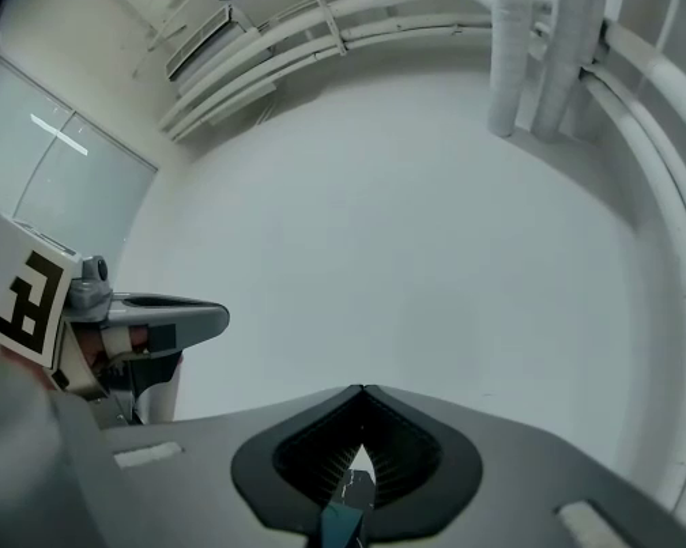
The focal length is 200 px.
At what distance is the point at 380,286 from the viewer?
61.9 centimetres

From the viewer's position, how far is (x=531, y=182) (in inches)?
20.07

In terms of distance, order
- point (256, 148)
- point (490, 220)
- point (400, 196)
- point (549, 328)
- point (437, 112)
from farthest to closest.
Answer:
point (256, 148) > point (437, 112) > point (400, 196) > point (490, 220) > point (549, 328)

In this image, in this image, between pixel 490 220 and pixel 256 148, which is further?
pixel 256 148

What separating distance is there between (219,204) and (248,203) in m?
0.30

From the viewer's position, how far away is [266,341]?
2.393 feet

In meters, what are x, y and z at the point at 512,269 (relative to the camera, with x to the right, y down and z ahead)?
(0.482, -0.018, 0.473)

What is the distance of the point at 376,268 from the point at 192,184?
6.033 feet

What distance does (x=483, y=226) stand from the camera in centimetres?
54.2

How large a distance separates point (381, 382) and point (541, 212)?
0.74 m

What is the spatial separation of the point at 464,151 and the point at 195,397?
5.325 feet

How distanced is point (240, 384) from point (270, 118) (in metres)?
1.73

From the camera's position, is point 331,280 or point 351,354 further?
point 331,280

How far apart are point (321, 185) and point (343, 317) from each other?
0.57 meters

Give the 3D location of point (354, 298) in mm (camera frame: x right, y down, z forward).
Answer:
(36, 77, 641)

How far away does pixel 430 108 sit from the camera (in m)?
0.78

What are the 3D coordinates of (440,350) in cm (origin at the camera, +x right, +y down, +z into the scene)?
(26.2, 20.8, 49.5)

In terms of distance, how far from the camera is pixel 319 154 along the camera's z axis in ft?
3.09

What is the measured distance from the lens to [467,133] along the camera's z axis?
26.15 inches

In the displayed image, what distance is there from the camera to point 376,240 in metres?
0.67

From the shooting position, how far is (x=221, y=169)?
1356mm

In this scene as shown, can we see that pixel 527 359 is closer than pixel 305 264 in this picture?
Yes

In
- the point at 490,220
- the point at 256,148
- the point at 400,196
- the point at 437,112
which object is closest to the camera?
the point at 490,220
